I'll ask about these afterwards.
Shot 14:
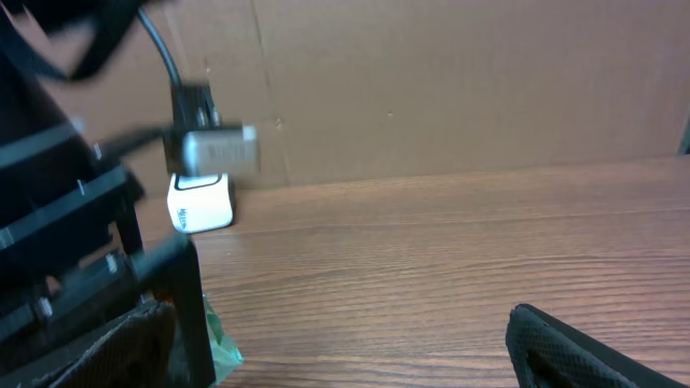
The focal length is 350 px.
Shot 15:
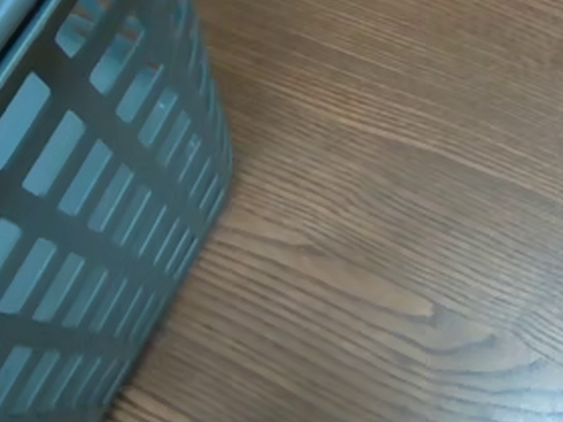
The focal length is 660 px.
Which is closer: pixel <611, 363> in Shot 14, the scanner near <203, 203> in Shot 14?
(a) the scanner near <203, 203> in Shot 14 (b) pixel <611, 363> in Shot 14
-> (b)
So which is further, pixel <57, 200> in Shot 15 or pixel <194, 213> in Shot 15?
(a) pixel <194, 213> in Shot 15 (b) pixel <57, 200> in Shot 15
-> (a)
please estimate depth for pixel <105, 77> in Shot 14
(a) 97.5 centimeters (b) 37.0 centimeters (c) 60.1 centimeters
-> (c)
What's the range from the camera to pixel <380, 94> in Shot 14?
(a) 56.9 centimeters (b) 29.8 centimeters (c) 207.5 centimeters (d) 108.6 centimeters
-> (a)
